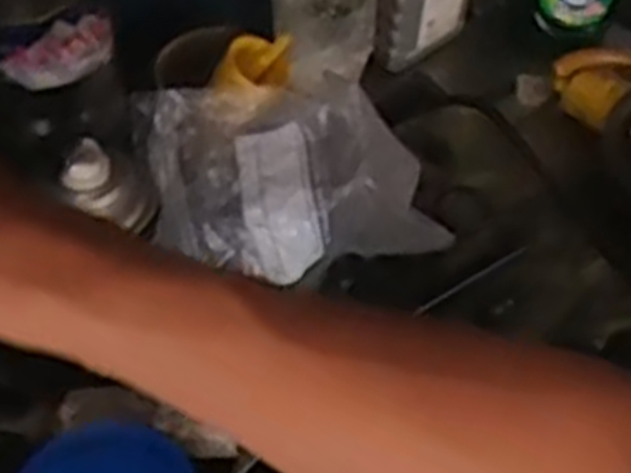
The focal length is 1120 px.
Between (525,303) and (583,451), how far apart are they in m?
0.309

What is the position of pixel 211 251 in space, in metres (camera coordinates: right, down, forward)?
(-0.059, 0.009, 0.651)

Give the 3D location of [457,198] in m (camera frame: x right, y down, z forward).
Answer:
(0.093, -0.025, 0.734)

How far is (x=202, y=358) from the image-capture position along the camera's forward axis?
36.5cm

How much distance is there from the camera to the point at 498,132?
76.6 cm

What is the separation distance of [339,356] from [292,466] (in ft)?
0.168

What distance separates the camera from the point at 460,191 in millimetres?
736

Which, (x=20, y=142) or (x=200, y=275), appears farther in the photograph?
(x=20, y=142)

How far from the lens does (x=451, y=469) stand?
1.263 ft

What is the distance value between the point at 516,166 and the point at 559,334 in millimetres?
134

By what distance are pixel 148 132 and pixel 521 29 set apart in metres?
0.304

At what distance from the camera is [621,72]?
784 millimetres

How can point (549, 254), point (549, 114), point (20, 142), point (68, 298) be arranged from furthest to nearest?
1. point (549, 114)
2. point (549, 254)
3. point (20, 142)
4. point (68, 298)

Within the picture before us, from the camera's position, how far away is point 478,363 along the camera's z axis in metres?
0.376

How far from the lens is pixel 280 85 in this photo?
2.214ft

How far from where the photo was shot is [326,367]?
36.9 centimetres

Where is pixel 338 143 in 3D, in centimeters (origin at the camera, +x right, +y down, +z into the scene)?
(1.3, -5.3, 64.2)

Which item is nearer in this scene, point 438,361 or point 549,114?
point 438,361

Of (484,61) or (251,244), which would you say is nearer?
(251,244)

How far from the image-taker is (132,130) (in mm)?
652

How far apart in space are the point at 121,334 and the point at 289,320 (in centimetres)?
5.4

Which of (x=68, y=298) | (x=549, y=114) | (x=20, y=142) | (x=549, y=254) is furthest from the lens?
(x=549, y=114)

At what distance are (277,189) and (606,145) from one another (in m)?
0.249
